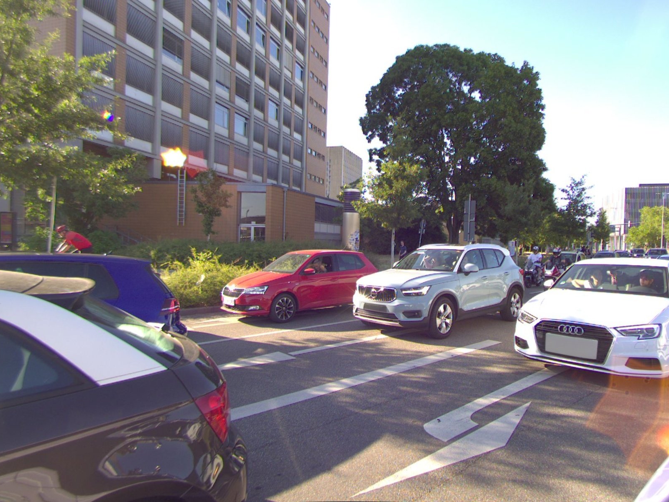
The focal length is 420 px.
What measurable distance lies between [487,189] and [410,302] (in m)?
27.4

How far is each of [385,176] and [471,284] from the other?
882 cm

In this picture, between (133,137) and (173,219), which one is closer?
(133,137)

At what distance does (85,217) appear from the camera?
2672 centimetres

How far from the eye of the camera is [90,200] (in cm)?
2420

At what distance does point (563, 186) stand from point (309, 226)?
20143 mm

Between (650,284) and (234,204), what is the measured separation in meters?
25.5

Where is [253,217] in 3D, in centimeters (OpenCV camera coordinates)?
(-585, -230, 3027)

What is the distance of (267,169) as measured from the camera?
165 feet

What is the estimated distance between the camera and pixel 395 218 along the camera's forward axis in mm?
15428

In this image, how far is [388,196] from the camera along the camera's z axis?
1529cm

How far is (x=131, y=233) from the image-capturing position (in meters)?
30.2

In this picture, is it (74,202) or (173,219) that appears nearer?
(74,202)

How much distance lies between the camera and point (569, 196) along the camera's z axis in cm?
3274

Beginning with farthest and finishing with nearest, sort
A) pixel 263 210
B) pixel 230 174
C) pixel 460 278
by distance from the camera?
pixel 230 174
pixel 263 210
pixel 460 278

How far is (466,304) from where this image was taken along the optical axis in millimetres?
7547

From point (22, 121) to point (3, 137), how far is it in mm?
480

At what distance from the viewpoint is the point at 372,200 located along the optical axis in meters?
16.1

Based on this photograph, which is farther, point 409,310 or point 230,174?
point 230,174

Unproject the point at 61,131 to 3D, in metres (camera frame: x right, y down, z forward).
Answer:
(-5.79, -2.45, 9.05)

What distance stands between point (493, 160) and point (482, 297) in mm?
26757

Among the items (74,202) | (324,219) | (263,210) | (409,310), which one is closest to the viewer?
(409,310)

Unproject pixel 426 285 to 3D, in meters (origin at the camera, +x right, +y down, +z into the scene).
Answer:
(1.55, 0.57, 6.90)
